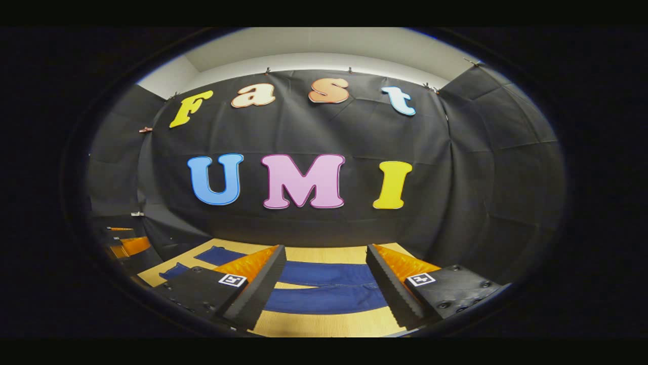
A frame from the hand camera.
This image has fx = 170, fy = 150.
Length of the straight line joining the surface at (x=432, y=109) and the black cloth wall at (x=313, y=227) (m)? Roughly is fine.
That's roughly 0.95 m.
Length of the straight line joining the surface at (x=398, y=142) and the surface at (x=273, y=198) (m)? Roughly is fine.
That's roughly 0.63 m.
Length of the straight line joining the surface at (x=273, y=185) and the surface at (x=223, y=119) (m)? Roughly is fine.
That's roughly 0.43 m.
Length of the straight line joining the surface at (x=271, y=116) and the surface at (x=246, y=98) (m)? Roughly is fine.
That's roughly 0.18 m.
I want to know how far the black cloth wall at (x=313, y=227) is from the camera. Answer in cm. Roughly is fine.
Estimated at 72 cm.
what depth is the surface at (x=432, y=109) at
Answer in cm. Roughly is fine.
Around 65 cm.
